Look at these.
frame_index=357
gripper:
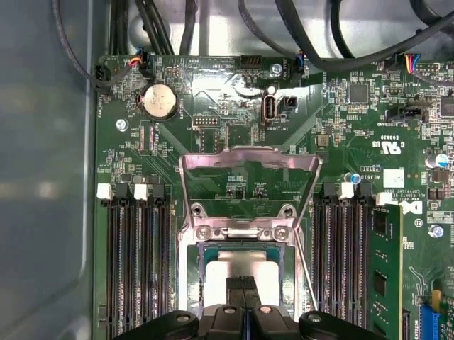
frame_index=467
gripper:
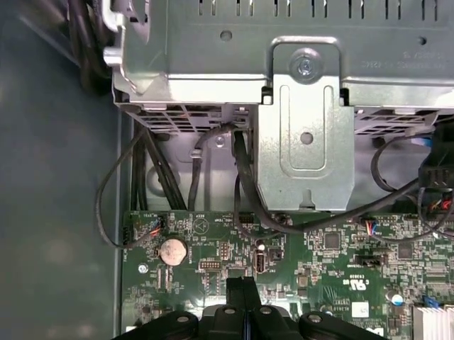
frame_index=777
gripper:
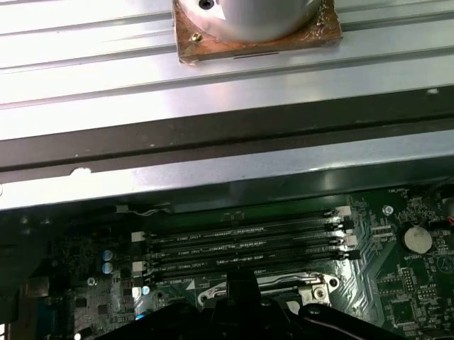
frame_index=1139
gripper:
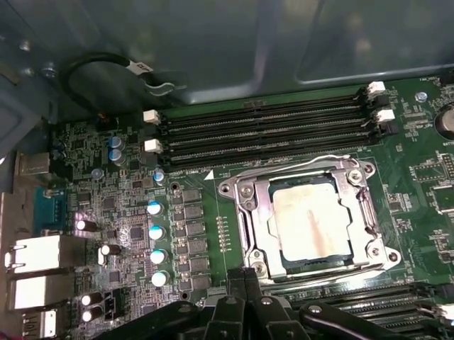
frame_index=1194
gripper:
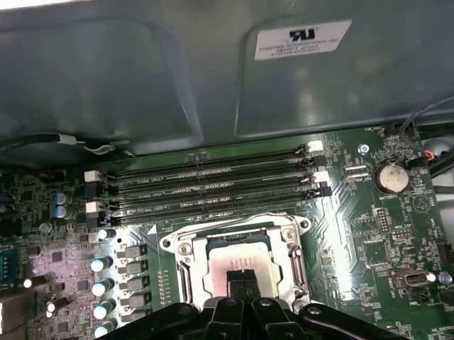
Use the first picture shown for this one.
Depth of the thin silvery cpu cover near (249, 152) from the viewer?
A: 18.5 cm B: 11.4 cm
B
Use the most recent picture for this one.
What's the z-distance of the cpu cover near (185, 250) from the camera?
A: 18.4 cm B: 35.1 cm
A
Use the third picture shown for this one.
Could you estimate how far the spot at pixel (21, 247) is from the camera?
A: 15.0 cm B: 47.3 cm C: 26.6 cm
A
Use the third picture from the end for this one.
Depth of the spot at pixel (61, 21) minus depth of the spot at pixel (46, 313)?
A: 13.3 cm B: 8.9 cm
B
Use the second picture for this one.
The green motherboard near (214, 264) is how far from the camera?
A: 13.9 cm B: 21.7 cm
B
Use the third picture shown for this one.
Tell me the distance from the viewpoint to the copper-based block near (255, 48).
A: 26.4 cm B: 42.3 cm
A
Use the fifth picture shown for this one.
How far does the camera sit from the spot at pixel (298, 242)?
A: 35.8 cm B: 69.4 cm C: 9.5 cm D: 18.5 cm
D
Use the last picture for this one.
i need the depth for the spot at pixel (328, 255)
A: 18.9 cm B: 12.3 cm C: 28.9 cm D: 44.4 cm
A
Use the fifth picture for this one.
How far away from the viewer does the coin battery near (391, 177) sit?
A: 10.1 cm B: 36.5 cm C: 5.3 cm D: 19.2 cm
D
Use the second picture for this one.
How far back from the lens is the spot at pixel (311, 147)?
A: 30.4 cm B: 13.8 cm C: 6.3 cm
B
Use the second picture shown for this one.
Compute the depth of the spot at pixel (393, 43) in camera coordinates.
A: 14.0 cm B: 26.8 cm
A
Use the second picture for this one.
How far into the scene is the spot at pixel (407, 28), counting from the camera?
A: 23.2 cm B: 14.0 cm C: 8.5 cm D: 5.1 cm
B
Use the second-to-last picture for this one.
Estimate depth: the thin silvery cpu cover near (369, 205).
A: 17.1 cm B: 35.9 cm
A
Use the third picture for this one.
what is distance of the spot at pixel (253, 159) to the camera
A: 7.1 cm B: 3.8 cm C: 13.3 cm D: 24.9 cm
A
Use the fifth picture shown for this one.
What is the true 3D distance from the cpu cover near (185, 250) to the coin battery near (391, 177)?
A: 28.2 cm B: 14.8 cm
B
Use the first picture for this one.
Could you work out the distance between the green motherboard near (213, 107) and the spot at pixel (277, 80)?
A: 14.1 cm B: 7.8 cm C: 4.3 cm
C
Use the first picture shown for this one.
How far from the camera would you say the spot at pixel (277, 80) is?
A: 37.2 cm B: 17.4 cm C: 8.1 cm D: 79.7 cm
B
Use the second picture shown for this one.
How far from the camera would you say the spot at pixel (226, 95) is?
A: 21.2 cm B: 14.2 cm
B
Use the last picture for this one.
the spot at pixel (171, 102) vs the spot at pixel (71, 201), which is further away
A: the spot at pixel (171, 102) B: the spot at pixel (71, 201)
B
